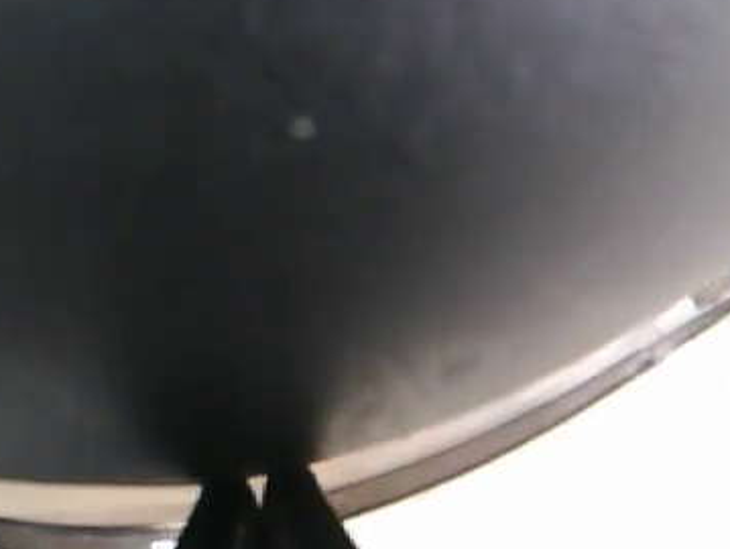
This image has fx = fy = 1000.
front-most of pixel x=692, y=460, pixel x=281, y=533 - Pixel x=281, y=533
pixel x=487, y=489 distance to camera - 0.37 m
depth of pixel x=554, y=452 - 0.36 m
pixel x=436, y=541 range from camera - 0.37 m
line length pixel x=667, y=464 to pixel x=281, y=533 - 0.28 m
